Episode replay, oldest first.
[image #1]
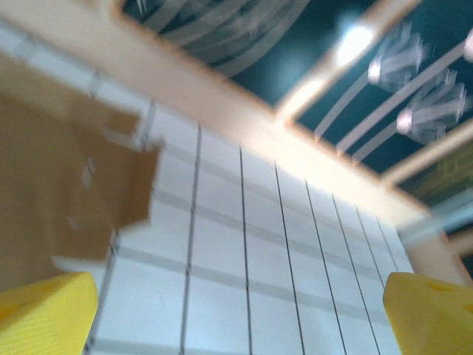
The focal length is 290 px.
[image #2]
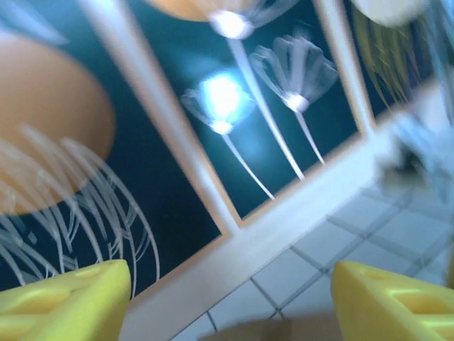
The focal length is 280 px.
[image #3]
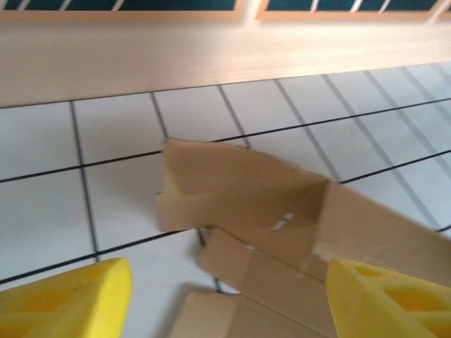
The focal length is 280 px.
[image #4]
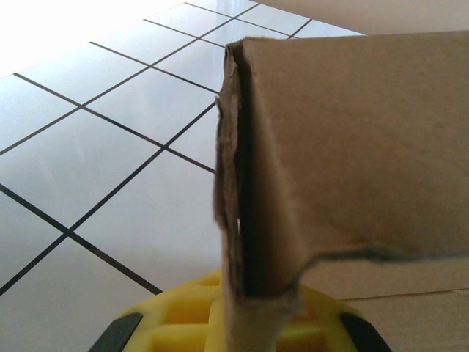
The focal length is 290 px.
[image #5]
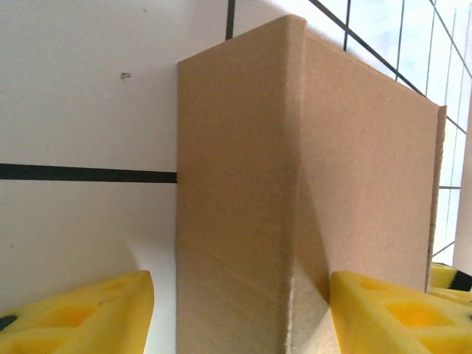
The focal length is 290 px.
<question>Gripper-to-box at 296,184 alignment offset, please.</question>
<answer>Right: 1.4 cm and up: 3.8 cm.</answer>
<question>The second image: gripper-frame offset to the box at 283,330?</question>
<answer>Right: 8.2 cm, down: 31.7 cm and forward: 19.4 cm.</answer>
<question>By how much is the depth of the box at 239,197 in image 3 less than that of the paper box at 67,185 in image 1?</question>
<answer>13.3 cm.</answer>
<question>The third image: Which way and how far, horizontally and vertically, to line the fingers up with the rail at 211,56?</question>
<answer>Left: 2.0 cm and up: 4.4 cm.</answer>
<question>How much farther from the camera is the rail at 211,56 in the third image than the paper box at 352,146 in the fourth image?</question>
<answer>32.4 cm.</answer>
